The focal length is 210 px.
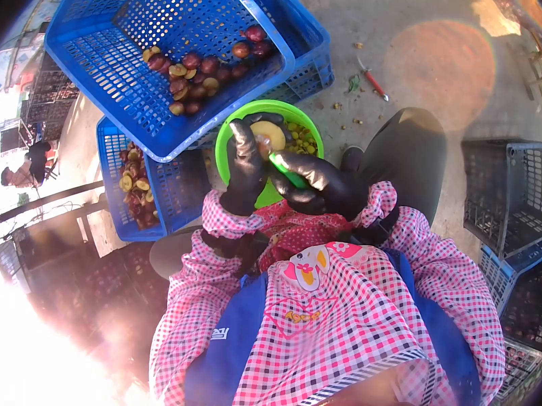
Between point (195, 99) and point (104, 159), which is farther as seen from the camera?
point (104, 159)

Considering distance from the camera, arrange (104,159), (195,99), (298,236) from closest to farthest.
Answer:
(298,236)
(195,99)
(104,159)

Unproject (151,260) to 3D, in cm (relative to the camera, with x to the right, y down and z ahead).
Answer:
(-31.3, 14.8, 46.6)

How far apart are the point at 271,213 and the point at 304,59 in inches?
14.02

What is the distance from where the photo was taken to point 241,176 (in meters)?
0.280

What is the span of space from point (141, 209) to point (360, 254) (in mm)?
845

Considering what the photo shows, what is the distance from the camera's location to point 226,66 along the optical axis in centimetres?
50.5

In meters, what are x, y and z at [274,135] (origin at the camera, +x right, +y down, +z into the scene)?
(0.004, -0.092, 0.272)

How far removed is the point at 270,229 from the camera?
0.538m

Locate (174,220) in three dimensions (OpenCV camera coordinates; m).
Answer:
(-0.349, 0.061, 0.692)

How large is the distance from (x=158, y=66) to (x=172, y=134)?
23.9cm

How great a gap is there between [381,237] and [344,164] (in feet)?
1.299

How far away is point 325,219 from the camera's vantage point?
15.91 inches

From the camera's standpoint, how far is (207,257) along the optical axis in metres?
0.316

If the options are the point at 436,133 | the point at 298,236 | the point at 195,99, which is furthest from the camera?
the point at 195,99

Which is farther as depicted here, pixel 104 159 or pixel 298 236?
pixel 104 159

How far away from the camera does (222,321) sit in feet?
0.736

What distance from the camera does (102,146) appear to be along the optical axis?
2.172ft

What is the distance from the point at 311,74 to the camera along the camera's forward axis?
0.459 m

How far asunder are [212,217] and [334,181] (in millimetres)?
180

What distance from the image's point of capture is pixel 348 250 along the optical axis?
0.244 meters

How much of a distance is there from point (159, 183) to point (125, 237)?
0.365 metres
